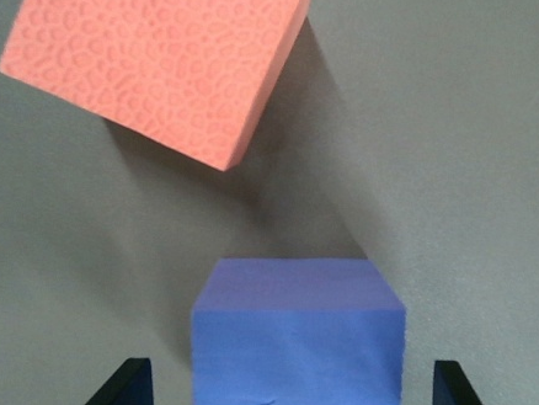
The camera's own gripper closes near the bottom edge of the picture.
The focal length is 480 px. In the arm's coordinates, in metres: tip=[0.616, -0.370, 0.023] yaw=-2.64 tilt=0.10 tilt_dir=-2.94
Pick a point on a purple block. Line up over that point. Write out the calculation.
Purple block: at (295, 380)
Where the gripper would land: (292, 387)
Offset right in the image ≈ 0.001 m
Offset up in the image ≈ 0.017 m
Image right, in the arm's axes = (cos(yaw), sin(yaw)) = (cos(-2.64), sin(-2.64)) = (-0.877, -0.481)
Image up, in the arm's axes = (-sin(yaw), cos(yaw)) = (0.481, -0.877)
Move = offset right × image right + offset up × image up = 0.001 × (-0.877, -0.481) + 0.017 × (0.481, -0.877) = (0.007, -0.015) m
Goal = tip + move = (0.616, -0.370) + (0.007, -0.015) = (0.623, -0.385) m
Length of the move = √(0.007² + (-0.015)²) = 0.017 m
Lined up to begin with (within 0.02 m)? 0.017 < 0.02, so yes
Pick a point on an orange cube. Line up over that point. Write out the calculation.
Orange cube: at (159, 27)
Where the gripper would land: (292, 387)
Offset right in the image ≈ -0.030 m
Offset up in the image ≈ 0.111 m
Image right, in the arm's axes = (cos(yaw), sin(yaw)) = (cos(-2.64), sin(-2.64)) = (-0.877, -0.481)
Image up, in the arm's axes = (-sin(yaw), cos(yaw)) = (0.481, -0.877)
Move = offset right × image right + offset up × image up = -0.030 × (-0.877, -0.481) + 0.111 × (0.481, -0.877) = (0.080, -0.083) m
Goal = tip + move = (0.616, -0.370) + (0.080, -0.083) = (0.696, -0.453) m
Length of the move = √(0.080² + (-0.083)²) = 0.115 m
Lined up to begin with (within 0.02 m)? 0.115 ≥ 0.02, so no
